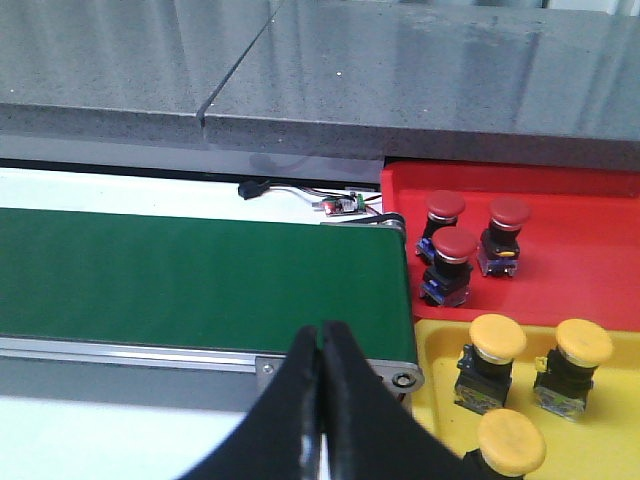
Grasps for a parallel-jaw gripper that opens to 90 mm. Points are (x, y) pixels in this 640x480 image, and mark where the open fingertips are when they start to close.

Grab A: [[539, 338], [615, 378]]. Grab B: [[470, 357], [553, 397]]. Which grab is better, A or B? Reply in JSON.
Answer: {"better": "A", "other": "misses"}

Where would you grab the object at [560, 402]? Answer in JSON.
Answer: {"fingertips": [[531, 345], [615, 387]]}

